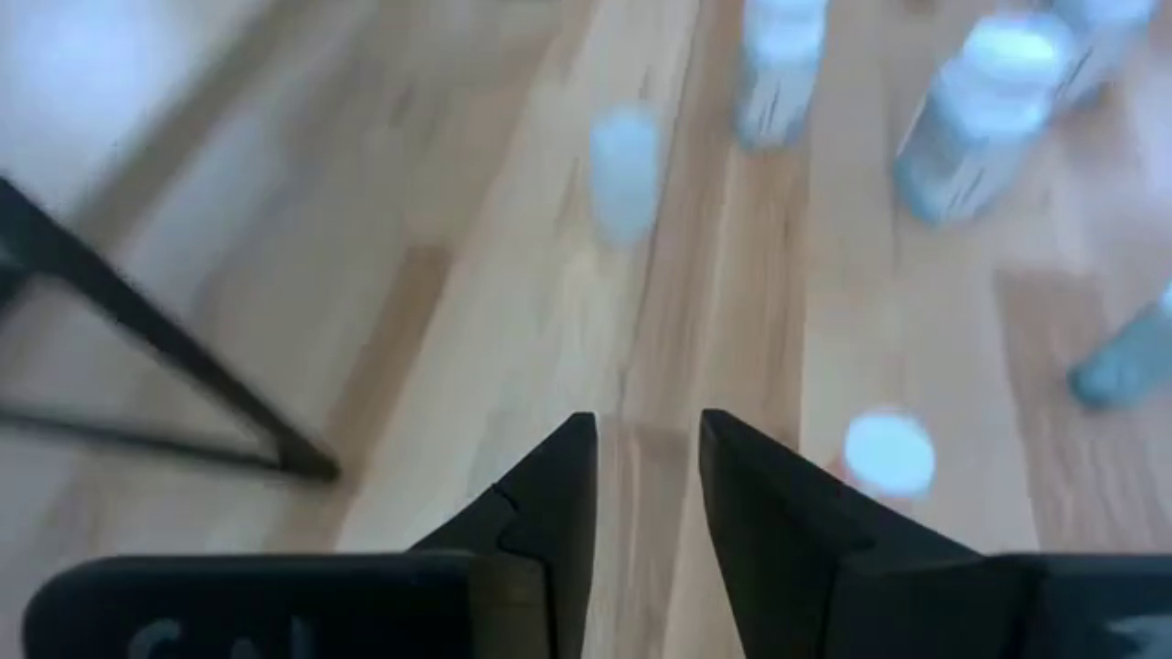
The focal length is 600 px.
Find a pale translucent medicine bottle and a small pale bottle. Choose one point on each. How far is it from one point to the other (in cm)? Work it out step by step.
Pale translucent medicine bottle: at (782, 39), depth ~ 29.3 cm
Small pale bottle: at (1125, 368), depth ~ 22.9 cm
Gap in the image plane ~ 19.6 cm
Depth gap = 29.3 - 22.9 = 6.4 cm
Total distance = sqrt(gap in the image plane**2 + depth gap**2) = sqrt(19.6**2 + 6.4**2) = 20.6 cm
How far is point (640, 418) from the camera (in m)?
0.257
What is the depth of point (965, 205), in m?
0.294
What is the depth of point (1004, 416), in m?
0.247
